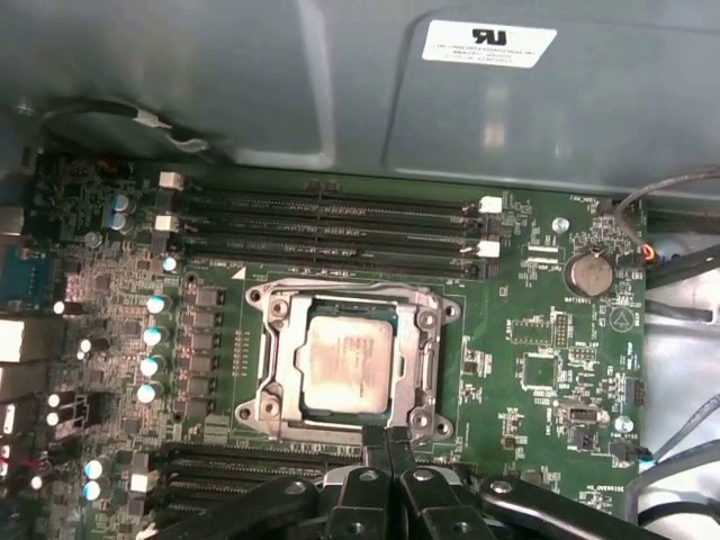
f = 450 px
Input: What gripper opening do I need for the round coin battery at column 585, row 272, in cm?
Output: Somewhere near 2.4 centimetres.
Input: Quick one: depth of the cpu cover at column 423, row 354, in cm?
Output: 20.8 centimetres, roughly.
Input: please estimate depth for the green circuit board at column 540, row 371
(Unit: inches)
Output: That's 8.4 inches.
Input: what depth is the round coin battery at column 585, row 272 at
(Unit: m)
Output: The depth is 0.212 metres.
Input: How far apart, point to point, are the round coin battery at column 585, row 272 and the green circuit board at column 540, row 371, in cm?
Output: approx 5.2 centimetres
